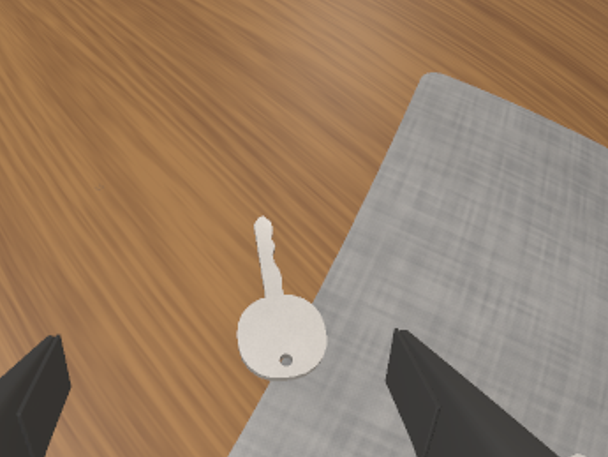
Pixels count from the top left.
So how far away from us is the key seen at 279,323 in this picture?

15.6 centimeters.

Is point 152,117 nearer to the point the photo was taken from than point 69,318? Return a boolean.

False

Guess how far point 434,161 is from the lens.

20.4 centimeters.

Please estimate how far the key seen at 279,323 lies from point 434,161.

9.7 centimeters.

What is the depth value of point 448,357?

15.8 centimeters.

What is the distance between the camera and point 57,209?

17.9 centimeters.

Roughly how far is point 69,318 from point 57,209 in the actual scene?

4.8 centimeters.

